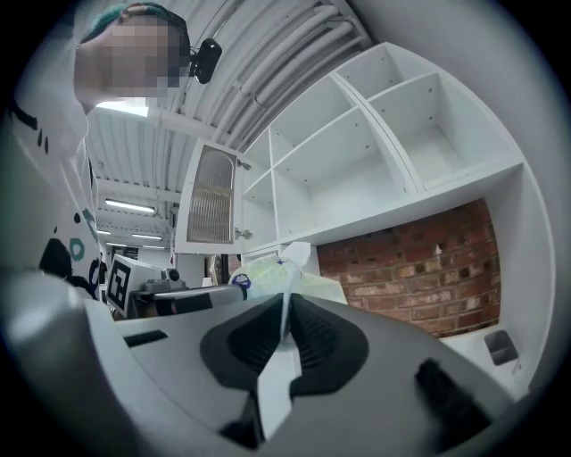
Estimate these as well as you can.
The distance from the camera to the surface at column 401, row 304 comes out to 39 centimetres.
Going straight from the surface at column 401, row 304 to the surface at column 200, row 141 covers 126 centimetres.
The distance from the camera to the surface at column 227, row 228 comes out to 63 centimetres.
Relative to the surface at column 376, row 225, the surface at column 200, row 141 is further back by 26 centimetres.
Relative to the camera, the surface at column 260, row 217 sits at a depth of 78 centimetres.
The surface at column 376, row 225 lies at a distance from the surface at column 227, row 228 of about 62 centimetres.
